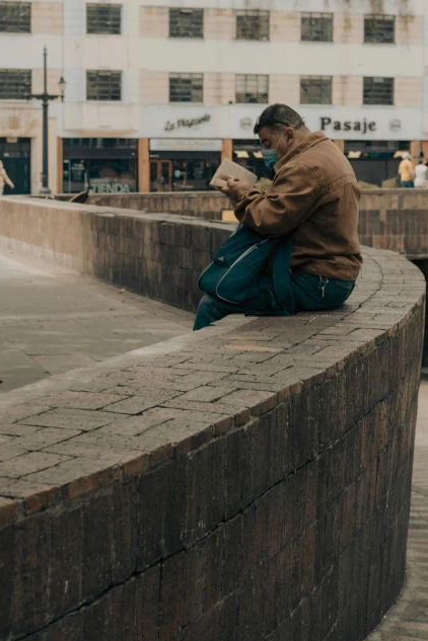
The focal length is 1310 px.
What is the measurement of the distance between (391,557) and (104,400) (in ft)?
9.78

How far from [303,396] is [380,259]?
5494 millimetres

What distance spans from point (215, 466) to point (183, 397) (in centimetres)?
45

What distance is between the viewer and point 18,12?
170 ft

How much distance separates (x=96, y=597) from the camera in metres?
2.98

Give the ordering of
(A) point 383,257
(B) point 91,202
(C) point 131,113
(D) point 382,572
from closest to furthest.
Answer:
(D) point 382,572 → (A) point 383,257 → (B) point 91,202 → (C) point 131,113

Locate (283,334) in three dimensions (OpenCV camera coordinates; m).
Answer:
(0.30, 0.06, 5.67)

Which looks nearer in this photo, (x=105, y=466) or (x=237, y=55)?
(x=105, y=466)

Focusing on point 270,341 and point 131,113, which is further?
point 131,113

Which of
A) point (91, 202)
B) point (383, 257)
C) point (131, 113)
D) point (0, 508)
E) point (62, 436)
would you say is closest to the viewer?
point (0, 508)

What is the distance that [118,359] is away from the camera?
15.9 feet

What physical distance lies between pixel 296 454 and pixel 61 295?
858 cm

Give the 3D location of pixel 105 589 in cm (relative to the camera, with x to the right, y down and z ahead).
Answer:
(-25, 62, 302)

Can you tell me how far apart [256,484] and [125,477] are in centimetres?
92

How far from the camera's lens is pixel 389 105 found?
184ft

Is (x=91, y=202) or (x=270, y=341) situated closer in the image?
(x=270, y=341)

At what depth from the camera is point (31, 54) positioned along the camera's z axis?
2043 inches

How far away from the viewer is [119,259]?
13449 mm

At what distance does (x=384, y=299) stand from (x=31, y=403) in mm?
3433

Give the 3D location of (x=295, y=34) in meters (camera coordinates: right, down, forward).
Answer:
(3.43, -12.01, 55.04)

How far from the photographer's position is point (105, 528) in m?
2.99

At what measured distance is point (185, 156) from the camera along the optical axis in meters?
54.5

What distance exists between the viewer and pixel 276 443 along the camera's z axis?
13.3 ft
